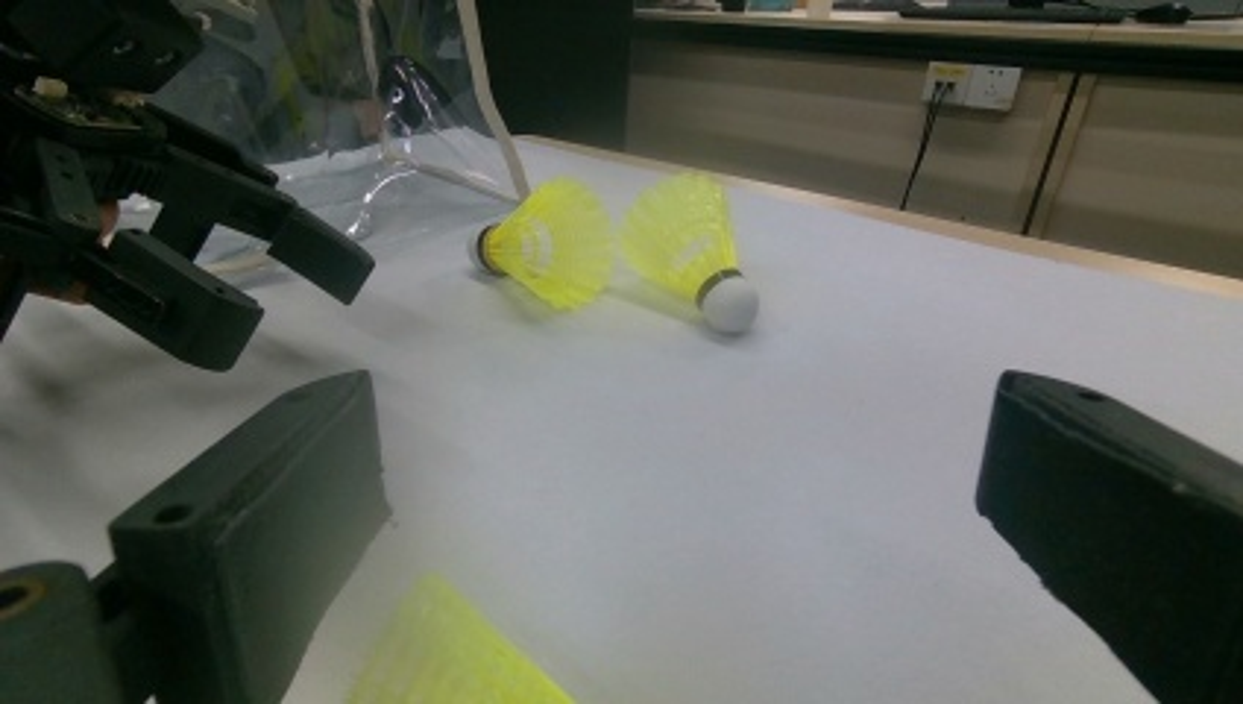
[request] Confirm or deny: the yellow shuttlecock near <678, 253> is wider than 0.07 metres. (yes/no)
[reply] No.
